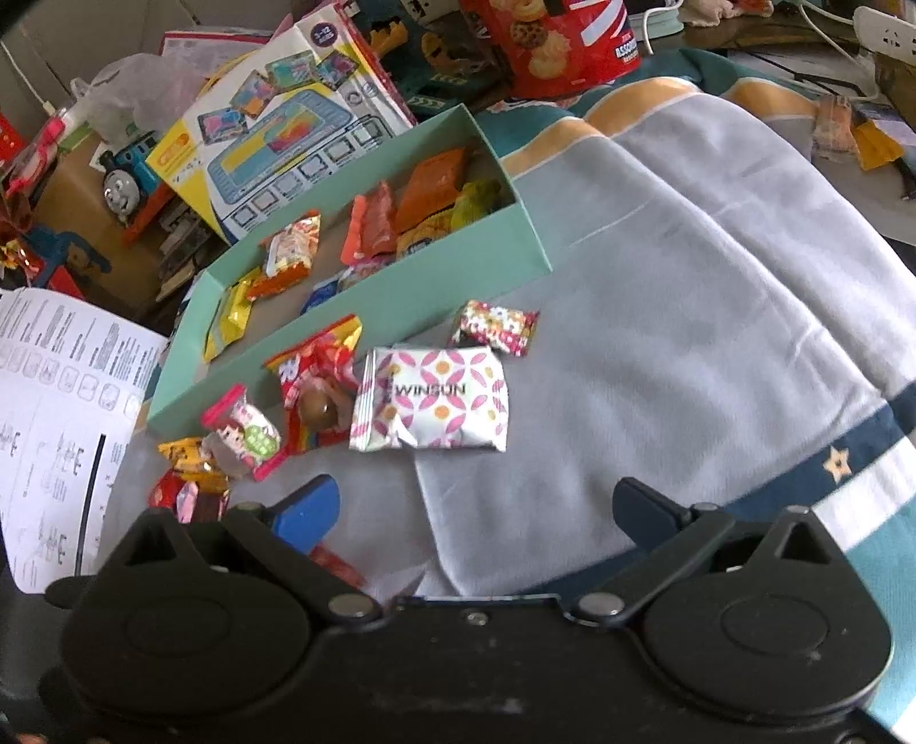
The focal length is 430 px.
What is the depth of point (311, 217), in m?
0.42
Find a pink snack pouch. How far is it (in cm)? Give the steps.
Location: (421, 399)
Endpoints: (356, 399), (507, 399)
Span in pixels = 507 - 356 = 151 px
True span ~ 8.0 cm
Depth = focal length * true span / span in pixels = 430 * 8.0 / 151 = 22.8 cm
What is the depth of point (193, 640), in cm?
4.0
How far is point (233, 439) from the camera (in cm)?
25.9
